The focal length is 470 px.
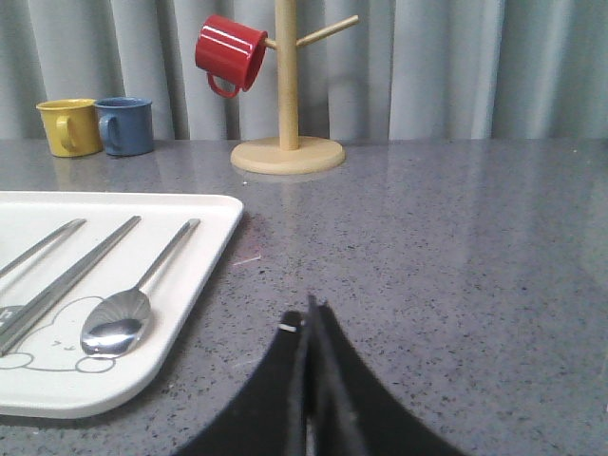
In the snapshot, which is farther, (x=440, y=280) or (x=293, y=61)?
(x=293, y=61)

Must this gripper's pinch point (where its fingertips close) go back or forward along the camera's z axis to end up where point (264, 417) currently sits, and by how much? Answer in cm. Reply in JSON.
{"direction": "back", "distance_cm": 4.6}

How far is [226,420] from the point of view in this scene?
0.07m

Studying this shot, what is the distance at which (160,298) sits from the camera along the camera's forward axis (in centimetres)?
30.7

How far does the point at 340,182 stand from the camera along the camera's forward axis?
0.52m

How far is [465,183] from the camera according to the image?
19.96 inches

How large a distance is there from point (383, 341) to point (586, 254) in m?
0.20

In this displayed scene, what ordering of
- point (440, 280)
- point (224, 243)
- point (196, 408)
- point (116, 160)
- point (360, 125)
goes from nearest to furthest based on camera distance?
1. point (196, 408)
2. point (440, 280)
3. point (224, 243)
4. point (116, 160)
5. point (360, 125)

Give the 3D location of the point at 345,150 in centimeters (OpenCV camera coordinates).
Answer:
(6.1, -9.2, 64.8)

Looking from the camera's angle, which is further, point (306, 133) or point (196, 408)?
point (306, 133)

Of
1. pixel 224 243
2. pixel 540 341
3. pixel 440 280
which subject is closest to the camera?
pixel 540 341

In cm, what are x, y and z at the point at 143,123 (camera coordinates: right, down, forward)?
(-21.4, -12.6, 63.9)

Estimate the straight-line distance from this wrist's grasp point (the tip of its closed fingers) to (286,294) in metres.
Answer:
0.20

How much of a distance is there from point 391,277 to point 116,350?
18.1 cm

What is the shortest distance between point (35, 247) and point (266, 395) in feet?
1.15

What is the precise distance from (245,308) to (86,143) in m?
0.46

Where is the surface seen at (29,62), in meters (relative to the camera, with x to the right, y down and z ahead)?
(-0.411, -0.235, 0.716)

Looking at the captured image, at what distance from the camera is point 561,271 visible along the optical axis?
1.086ft

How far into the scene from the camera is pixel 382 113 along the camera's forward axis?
0.68m

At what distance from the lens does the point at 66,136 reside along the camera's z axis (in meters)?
0.61

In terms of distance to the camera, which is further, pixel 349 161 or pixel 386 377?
pixel 349 161

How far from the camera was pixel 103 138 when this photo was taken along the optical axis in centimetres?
62.2

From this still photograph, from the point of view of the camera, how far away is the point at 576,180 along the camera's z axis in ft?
1.68

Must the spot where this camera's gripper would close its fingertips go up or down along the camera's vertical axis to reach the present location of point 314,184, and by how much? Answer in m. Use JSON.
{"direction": "up", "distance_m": 0.067}

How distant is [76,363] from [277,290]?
0.12m

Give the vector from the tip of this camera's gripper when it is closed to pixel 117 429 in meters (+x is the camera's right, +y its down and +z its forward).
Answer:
(-0.085, 0.063, 0.095)

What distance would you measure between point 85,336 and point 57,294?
0.197 ft
